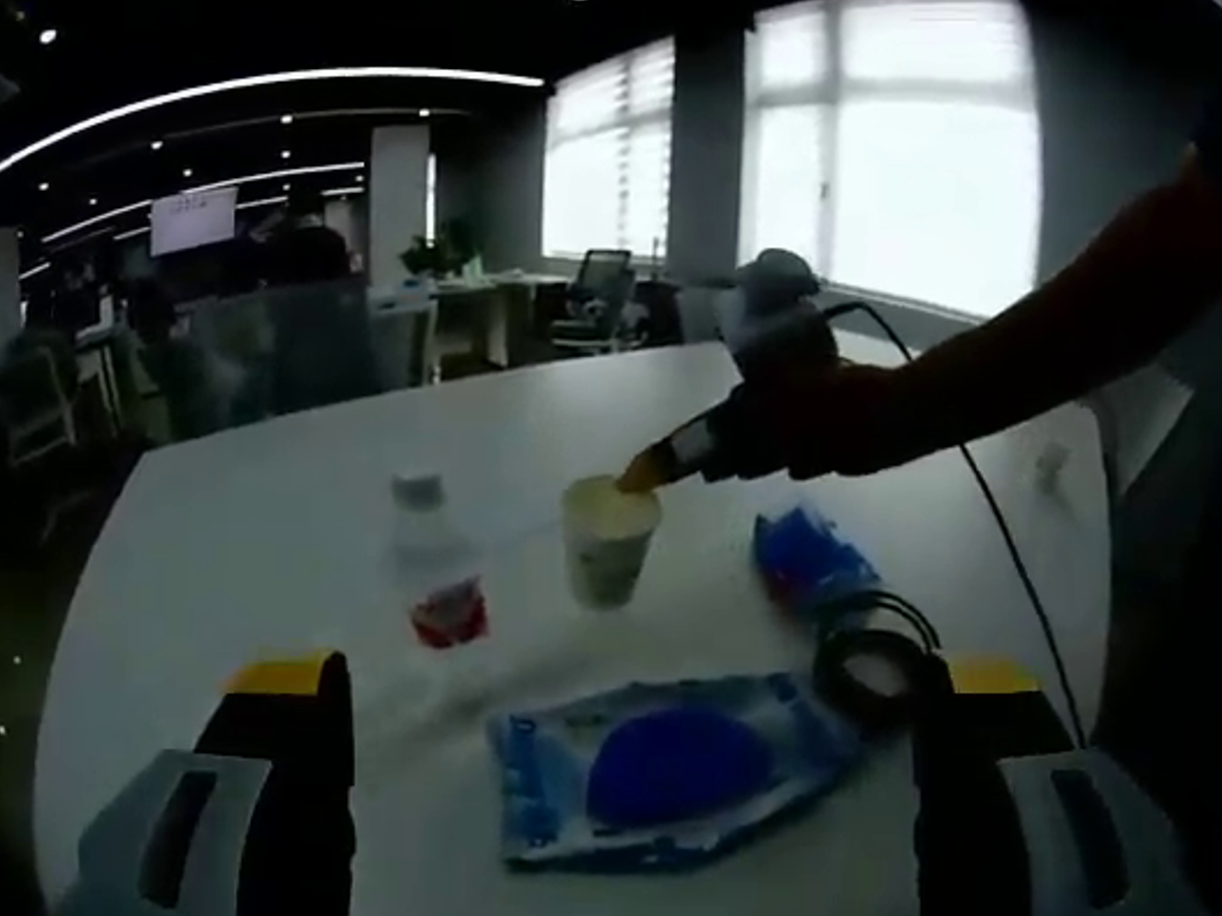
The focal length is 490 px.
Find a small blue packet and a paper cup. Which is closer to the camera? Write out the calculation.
Small blue packet: at (812, 553), depth ≈ 43.0 cm
Paper cup: at (606, 541), depth ≈ 31.7 cm
Depths: 31.7 < 43.0
Answer: paper cup
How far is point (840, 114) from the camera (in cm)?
196.4
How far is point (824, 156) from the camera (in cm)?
213.0
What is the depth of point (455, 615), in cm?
26.8
